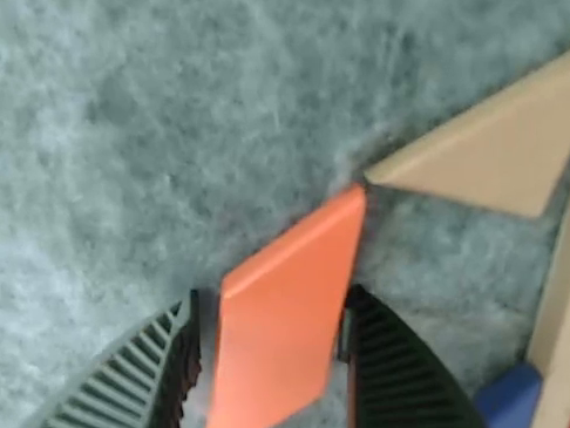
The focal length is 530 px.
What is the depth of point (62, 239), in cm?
10.3
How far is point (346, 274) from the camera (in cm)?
9.7
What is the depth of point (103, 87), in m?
0.091
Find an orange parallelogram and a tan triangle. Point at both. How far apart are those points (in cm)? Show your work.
Orange parallelogram: at (287, 277), depth: about 9.7 cm
Tan triangle: at (487, 154), depth: about 9.1 cm
Offset across the image: about 4.0 cm
Depth offset = 9.7 - 9.1 = 0.6 cm
Straight-line distance = sqrt(offset across the image^2 + depth offset^2) = sqrt(4.0^2 + 0.6^2) = 4.0 cm
